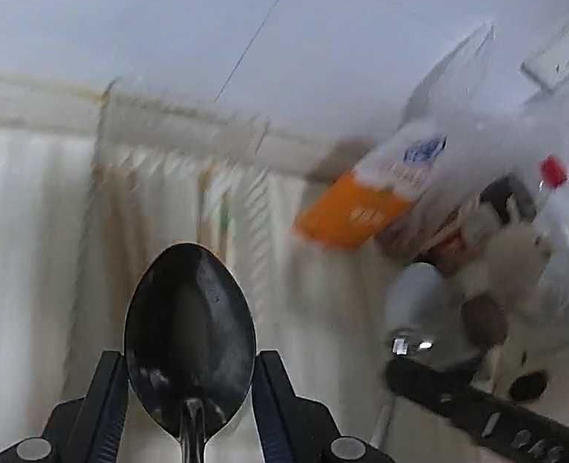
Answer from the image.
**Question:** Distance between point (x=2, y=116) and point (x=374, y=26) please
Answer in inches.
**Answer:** Approximately 13.3 in

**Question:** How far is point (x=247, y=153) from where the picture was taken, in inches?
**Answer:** Approximately 18.3 in

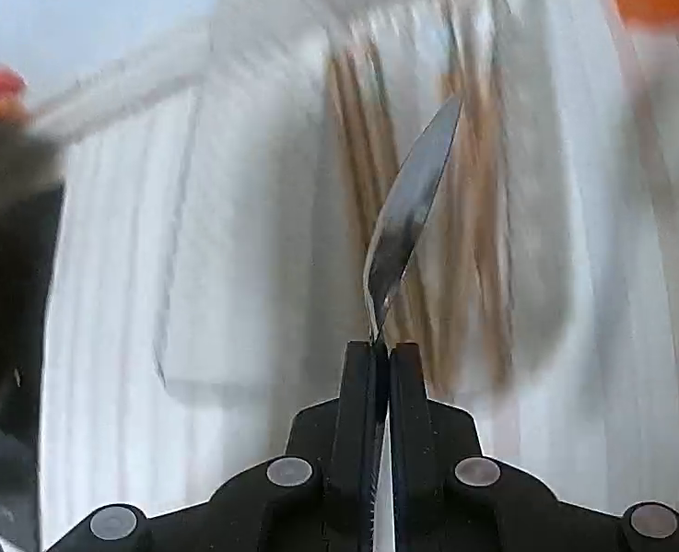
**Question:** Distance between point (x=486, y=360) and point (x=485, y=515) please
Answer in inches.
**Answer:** Approximately 8.6 in

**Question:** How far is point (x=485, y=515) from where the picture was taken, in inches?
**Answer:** Approximately 2.9 in

